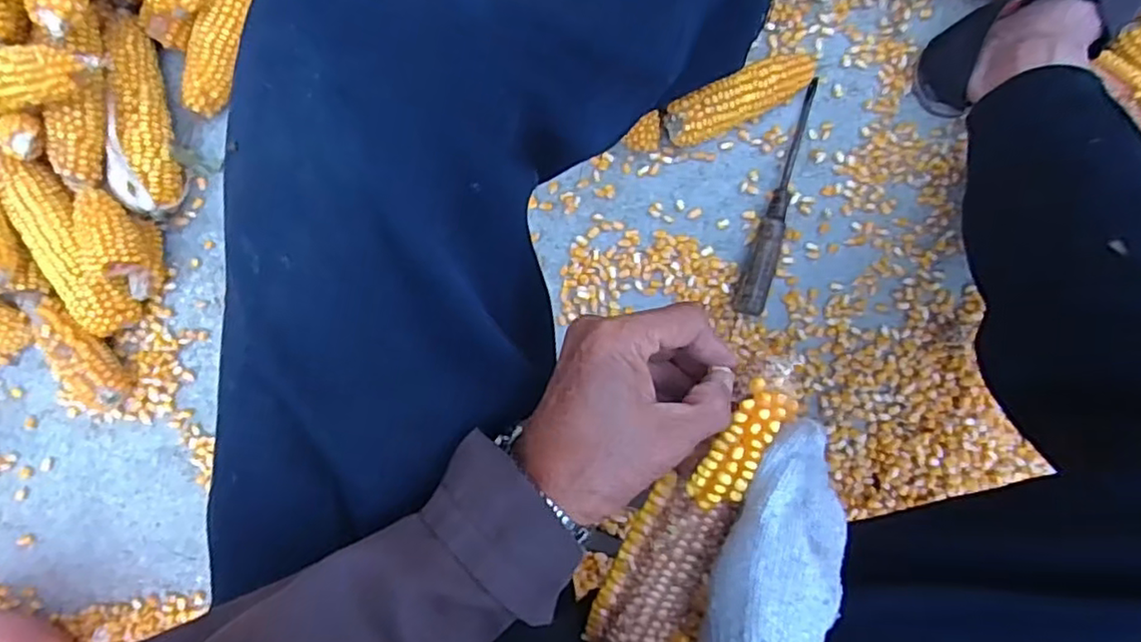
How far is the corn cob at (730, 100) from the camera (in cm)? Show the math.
Edges: (666, 133), (815, 60)
Actual span parallel to the image plane ≈ 15.2 cm
Apparent span = √((815 − 666)² + (133 − 60)²) = 166 px
Focal length ≈ 660 px
Distance = focal length × actual span / apparent span = 660 × 15.2 / 166 = 60.4 cm
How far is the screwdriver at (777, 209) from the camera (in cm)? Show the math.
Edges: (817, 77), (739, 314)
Actual span parallel to the image plane ≈ 22.7 cm
Apparent span = √((817 − 739)² + (314 − 77)²) = 250 px
Distance = focal length × actual span / apparent span = 660 × 22.7 / 250 = 59.9 cm
